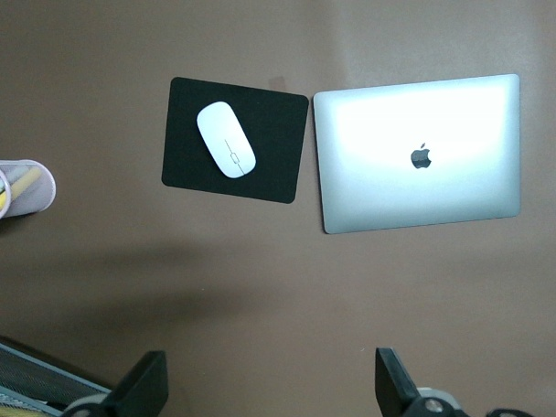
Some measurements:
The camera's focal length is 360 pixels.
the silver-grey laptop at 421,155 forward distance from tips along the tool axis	37.7 cm
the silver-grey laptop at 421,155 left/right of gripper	right
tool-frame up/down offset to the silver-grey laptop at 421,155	13.1 cm up
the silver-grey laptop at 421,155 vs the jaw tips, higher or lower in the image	higher
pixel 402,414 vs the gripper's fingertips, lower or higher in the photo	lower
